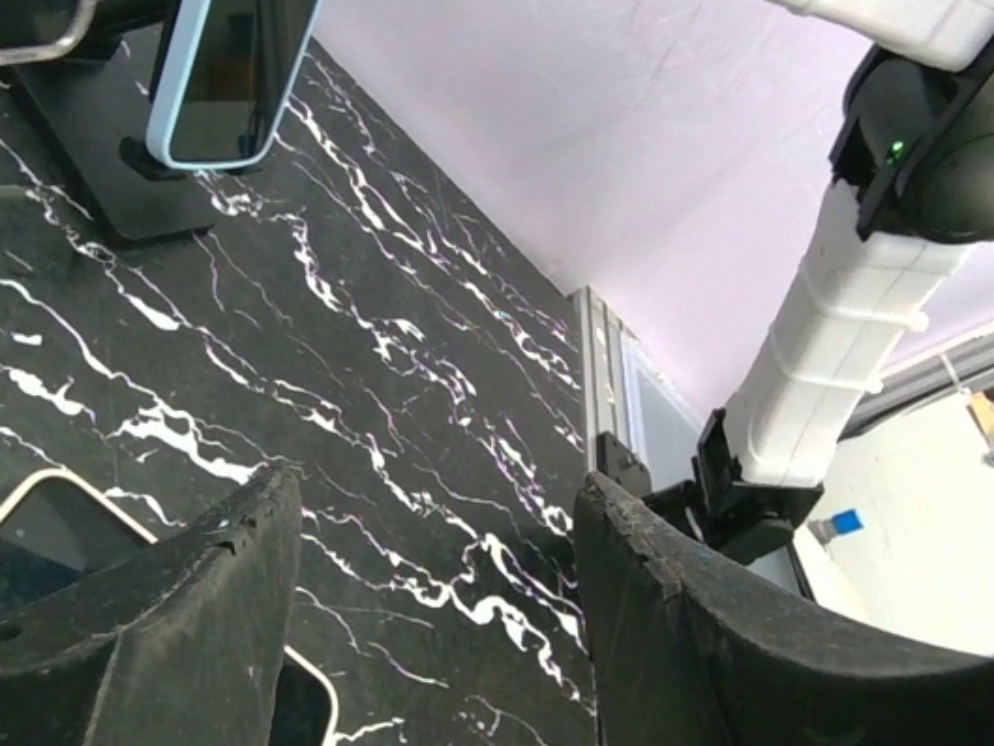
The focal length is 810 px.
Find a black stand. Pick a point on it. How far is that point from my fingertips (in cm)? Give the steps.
Where the fingertips would meet: at (433, 485), depth ≈ 14.9 cm
Black stand: at (83, 100), depth ≈ 38.5 cm
Forward = object depth − fingertip depth = 38.5 − 14.9 = 23.6 cm
Right of the fingertips ≈ -17.1 cm
Down from the fingertips ≈ -15.6 cm
Total distance = √(forward² + right² + down²) = √(23.6² + (-17.1)² + (-15.6)²) = 33.1 cm
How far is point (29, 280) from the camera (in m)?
0.324
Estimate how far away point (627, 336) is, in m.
0.841
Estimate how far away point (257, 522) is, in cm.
11.4
